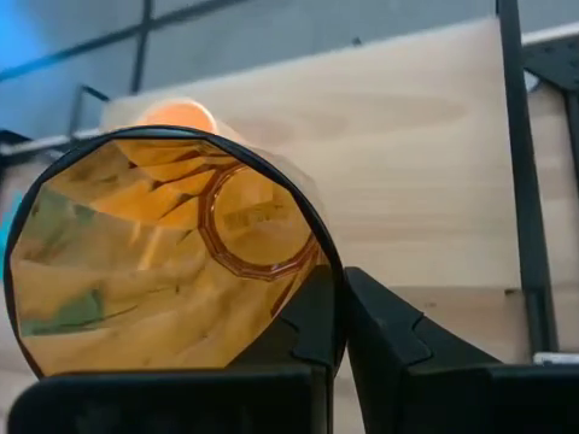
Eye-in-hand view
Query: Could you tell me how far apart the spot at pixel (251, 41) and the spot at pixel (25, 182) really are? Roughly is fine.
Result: 126 cm
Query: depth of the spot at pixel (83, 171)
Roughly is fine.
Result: 13 cm
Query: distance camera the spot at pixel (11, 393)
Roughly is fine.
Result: 62 cm
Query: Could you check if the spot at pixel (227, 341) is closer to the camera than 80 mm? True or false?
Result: False
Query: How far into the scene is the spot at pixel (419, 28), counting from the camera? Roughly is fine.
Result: 140 cm
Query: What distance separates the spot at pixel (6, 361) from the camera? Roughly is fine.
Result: 64 cm
